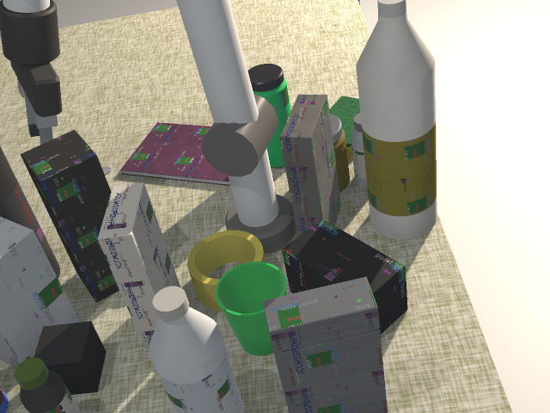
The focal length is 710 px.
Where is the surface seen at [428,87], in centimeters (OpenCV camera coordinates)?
(17.0, -13.2, 79.0)

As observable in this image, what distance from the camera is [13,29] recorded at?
2.818 ft

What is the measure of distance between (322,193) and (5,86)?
2.751 ft

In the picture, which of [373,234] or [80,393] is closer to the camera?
[80,393]

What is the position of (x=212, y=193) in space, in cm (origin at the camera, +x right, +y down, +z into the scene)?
(-9.2, -2.0, 105.6)

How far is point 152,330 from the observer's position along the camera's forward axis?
82.6 cm

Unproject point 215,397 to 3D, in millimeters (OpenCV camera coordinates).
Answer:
(-57, 181, 679)

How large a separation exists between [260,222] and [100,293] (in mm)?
226

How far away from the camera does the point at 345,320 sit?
2.061 ft

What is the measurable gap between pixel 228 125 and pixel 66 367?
324mm

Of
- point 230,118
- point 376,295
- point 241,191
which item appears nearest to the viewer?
point 376,295

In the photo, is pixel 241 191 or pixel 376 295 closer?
pixel 376 295

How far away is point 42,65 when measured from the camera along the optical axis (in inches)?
35.16

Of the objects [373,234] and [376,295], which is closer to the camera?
[376,295]

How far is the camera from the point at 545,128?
2152 millimetres

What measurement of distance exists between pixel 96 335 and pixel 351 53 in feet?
2.40

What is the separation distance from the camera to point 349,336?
64.3 centimetres

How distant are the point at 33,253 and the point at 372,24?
7.438 feet

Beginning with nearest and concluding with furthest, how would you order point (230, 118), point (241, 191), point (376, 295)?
point (376, 295) → point (230, 118) → point (241, 191)

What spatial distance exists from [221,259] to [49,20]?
36.5 cm

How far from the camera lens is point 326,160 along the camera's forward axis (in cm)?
88.7

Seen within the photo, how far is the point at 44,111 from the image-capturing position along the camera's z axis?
887mm

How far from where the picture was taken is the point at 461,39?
2635mm
